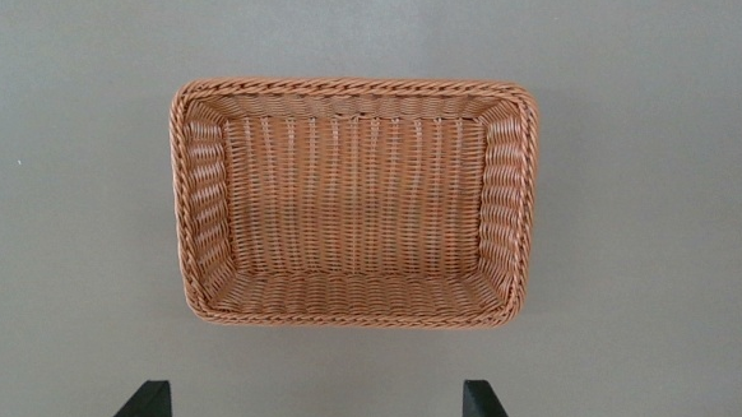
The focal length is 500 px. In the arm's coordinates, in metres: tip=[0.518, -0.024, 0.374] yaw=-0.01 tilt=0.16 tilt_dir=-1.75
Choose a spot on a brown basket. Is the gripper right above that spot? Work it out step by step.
Brown basket: at (341, 199)
Spot straight below the gripper: (348, 176)
Error right in the image ≈ -0.009 m
Error up in the image ≈ -0.025 m
Image right, in the arm's axes = (cos(yaw), sin(yaw)) = (cos(-0.01), sin(-0.01)) = (1.000, -0.010)
Image up, in the arm's axes = (-sin(yaw), cos(yaw)) = (0.010, 1.000)
Move = error right * image right + error up * image up = -0.009 * (1.000, -0.010) + (-0.025) * (0.010, 1.000) = (-0.009, -0.025) m
New position = tip + move = (0.518, -0.024) + (-0.009, -0.025) = (0.509, -0.049) m
Distance to move = sqrt((-0.009)^2 + (-0.025)^2) = 0.027 m
Lined up (within 0.02 m)? 0.027 >= 0.02, so no
